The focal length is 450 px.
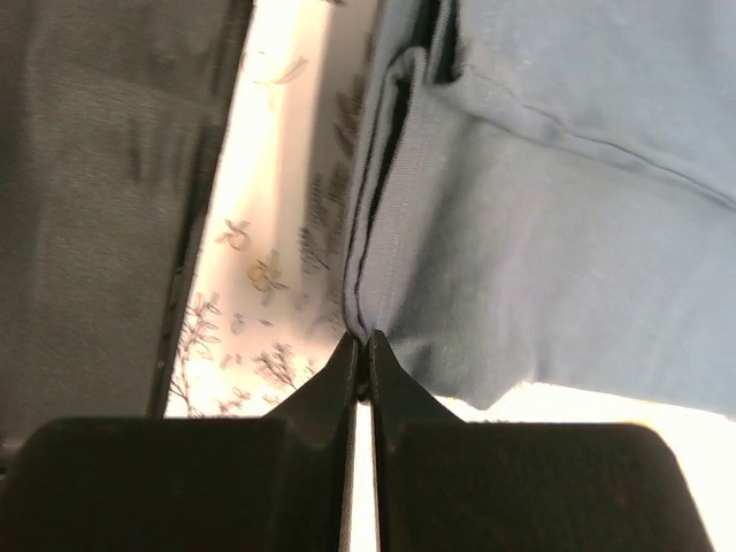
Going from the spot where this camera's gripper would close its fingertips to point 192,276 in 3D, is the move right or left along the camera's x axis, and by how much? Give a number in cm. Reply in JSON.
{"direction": "left", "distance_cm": 5.5}

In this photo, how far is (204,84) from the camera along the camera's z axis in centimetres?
12.6

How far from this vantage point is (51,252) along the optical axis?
0.129 meters

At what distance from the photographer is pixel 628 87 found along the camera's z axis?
16.2 cm

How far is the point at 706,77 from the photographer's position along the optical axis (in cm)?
16.9

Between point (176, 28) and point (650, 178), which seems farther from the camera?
point (650, 178)

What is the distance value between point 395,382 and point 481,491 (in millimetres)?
68

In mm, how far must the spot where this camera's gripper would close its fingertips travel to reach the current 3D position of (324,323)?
21

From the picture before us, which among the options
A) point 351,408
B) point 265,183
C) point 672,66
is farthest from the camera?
point 672,66

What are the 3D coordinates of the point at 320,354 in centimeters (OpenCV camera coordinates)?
(-1.8, 2.7, 16.8)

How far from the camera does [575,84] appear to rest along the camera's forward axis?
0.512 ft

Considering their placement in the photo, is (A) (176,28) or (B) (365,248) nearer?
(A) (176,28)

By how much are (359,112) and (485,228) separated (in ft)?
0.202

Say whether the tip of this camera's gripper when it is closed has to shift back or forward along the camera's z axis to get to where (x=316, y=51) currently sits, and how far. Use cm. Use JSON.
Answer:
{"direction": "back", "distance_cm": 1.8}

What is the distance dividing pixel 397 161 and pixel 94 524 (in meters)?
0.131

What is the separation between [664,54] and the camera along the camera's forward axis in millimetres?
161

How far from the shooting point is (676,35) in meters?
0.160

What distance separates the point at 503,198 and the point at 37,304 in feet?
0.510

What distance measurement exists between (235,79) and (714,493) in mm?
368

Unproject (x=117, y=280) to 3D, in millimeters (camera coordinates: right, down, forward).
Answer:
(-77, 0, 138)

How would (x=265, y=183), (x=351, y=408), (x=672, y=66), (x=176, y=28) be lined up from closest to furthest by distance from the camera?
(x=351, y=408) < (x=176, y=28) < (x=265, y=183) < (x=672, y=66)

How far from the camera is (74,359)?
0.466 ft

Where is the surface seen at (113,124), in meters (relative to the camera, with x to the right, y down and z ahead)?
(-0.070, -0.043, 0.123)

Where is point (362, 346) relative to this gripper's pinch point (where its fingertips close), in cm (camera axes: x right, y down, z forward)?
(0.0, 0.0, -1.9)

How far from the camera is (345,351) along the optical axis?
0.122m

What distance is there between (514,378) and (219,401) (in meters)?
0.120

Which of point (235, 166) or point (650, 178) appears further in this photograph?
point (650, 178)
